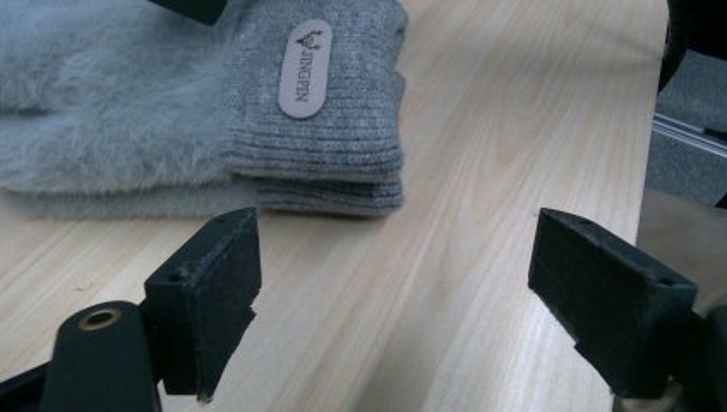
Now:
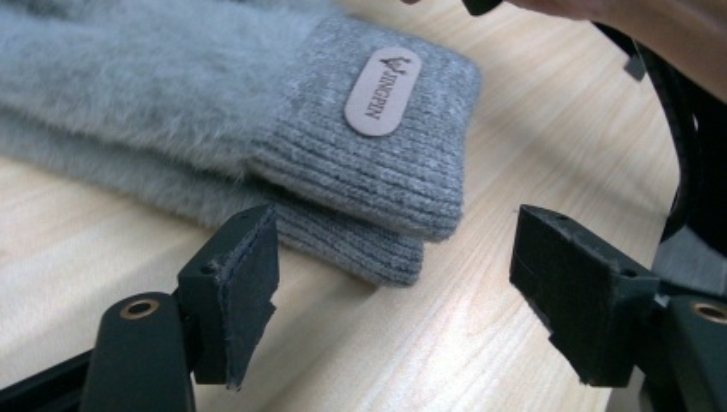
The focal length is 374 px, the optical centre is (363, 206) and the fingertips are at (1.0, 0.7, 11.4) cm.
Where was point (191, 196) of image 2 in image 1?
[199, 200]
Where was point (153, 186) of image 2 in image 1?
[171, 202]
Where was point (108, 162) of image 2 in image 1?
[135, 198]
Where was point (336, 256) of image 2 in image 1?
[329, 204]
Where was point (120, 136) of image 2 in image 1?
[134, 187]
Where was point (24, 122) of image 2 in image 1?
[73, 197]
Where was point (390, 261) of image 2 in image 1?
[371, 193]
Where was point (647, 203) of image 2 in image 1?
[634, 54]
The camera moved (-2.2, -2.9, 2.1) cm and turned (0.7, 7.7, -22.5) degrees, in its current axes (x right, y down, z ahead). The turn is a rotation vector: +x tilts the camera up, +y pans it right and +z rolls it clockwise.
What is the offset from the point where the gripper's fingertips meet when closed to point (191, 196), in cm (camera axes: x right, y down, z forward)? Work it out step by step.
Same point in image 1: (199, 200)
Lens distortion: small
Corrected for the turn = (199, 200) rotated by (-0.7, -7.7, 22.5) degrees = (152, 127)
Parallax in y = 127 − 196 = -69 px
Pixels from centre = 127 − 206 = -79 px
Depth = (focal length × move down − pixels from centre × move ahead) / parallax = (374 × (-2.9) − (-79) × 2.1) / (-69) = (-1084.6 − (-165.9)) / (-69) = -918.7 / (-69) = 13.3 cm
Right of the camera = (x − centre x) × depth / focal length = (191 − 363) × 13.3 / 374 = -6.1 cm
Down from the camera = (y − centre y) × depth / focal length = (196 − 206) × 13.3 / 374 = -0.4 cm
Offset = (right, down, depth) − fingertips = (-6.1, -0.4, 13.3) − (1.0, 0.7, 11.4) = (-7.1, -1.1, 1.9) cm
Would the fingertips close on that exact spot? no
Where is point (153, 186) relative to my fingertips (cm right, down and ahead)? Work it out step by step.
Same point in image 1: (171, 202)
Lens distortion: small
Corrected for the turn = (171, 202) rotated by (-0.7, -7.7, 22.5) degrees = (121, 117)
Parallax in y = 117 − 186 = -69 px
Pixels from centre = 117 − 206 = -89 px
Depth = (focal length × move down − pixels from centre × move ahead) / parallax = (374 × (-2.9) − (-89) × 2.1) / (-69) = (-1084.6 − (-186.9)) / (-69) = -897.7 / (-69) = 13.0 cm
Right of the camera = (x − centre x) × depth / focal length = (153 − 363) × 13.0 / 374 = -7.3 cm
Down from the camera = (y − centre y) × depth / focal length = (186 − 206) × 13.0 / 374 = -0.7 cm
Offset = (right, down, depth) − fingertips = (-7.3, -0.7, 13.0) − (1.0, 0.7, 11.4) = (-8.3, -1.4, 1.6) cm
Would the fingertips close on that exact spot? no
